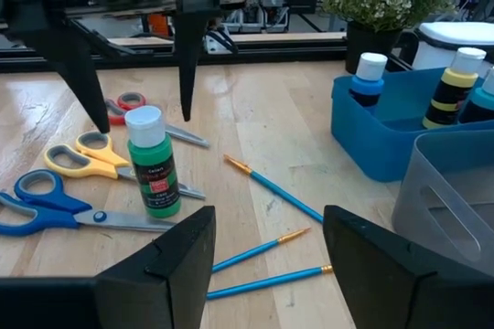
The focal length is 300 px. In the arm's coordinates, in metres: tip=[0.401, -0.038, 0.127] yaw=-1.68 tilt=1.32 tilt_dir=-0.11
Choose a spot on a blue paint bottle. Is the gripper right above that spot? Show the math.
Blue paint bottle: pixel (365, 90)
Spot straight below the gripper: below the picture
Offset right in the picture ~ 0.123 m
Offset up in the picture ~ 0.229 m
Picture right, in the arm's axes = (cos(yaw), sin(yaw)) = (cos(-1.68), sin(-1.68)) = (-0.109, -0.994)
Picture up, in the arm's axes = (-sin(yaw), cos(yaw)) = (0.994, -0.109)
Move = offset right * picture right + offset up * picture up = 0.123 * (-0.109, -0.994) + 0.229 * (0.994, -0.109) = (0.214, -0.147) m
Goal = tip + move = (0.401, -0.038) + (0.214, -0.147) = (0.615, -0.185) m
Distance to move = sqrt(0.214**2 + (-0.147)**2) = 0.260 m
Lined up (within 0.02 m)? 0.260 >= 0.02, so no
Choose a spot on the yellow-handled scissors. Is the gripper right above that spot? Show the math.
Yellow-handled scissors: pixel (99, 161)
Spot straight below the gripper: below the picture
Offset right in the picture ~ -0.163 m
Offset up in the picture ~ 0.183 m
Picture right, in the arm's axes = (cos(yaw), sin(yaw)) = (cos(-1.68), sin(-1.68)) = (-0.109, -0.994)
Picture up, in the arm's axes = (-sin(yaw), cos(yaw)) = (0.994, -0.109)
Move = offset right * picture right + offset up * picture up = -0.163 * (-0.109, -0.994) + 0.183 * (0.994, -0.109) = (0.200, 0.142) m
Goal = tip + move = (0.401, -0.038) + (0.200, 0.142) = (0.601, 0.104) m
Distance to move = sqrt(0.200**2 + 0.142**2) = 0.245 m
Lined up (within 0.02 m)? 0.245 >= 0.02, so no
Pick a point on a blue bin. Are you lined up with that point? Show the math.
Blue bin: pixel (376, 137)
Spot straight below the gripper: below the picture
Offset right in the picture ~ 0.118 m
Offset up in the picture ~ 0.169 m
Picture right, in the arm's axes = (cos(yaw), sin(yaw)) = (cos(-1.68), sin(-1.68)) = (-0.109, -0.994)
Picture up, in the arm's axes = (-sin(yaw), cos(yaw)) = (0.994, -0.109)
Move = offset right * picture right + offset up * picture up = 0.118 * (-0.109, -0.994) + 0.169 * (0.994, -0.109) = (0.155, -0.136) m
Goal = tip + move = (0.401, -0.038) + (0.155, -0.136) = (0.556, -0.174) m
Distance to move = sqrt(0.155**2 + (-0.136)**2) = 0.206 m
Lined up (within 0.02 m)? 0.206 >= 0.02, so no
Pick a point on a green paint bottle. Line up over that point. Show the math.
Green paint bottle: pixel (150, 142)
Spot straight below the gripper: below the picture
Offset right in the picture ~ -0.078 m
Offset up in the picture ~ 0.112 m
Picture right, in the arm's axes = (cos(yaw), sin(yaw)) = (cos(-1.68), sin(-1.68)) = (-0.109, -0.994)
Picture up, in the arm's axes = (-sin(yaw), cos(yaw)) = (0.994, -0.109)
Move = offset right * picture right + offset up * picture up = -0.078 * (-0.109, -0.994) + 0.112 * (0.994, -0.109) = (0.120, 0.065) m
Goal = tip + move = (0.401, -0.038) + (0.120, 0.065) = (0.521, 0.027) m
Distance to move = sqrt(0.120**2 + 0.065**2) = 0.136 m
Lined up before the move (within 0.02 m)? 0.136 >= 0.02, so no
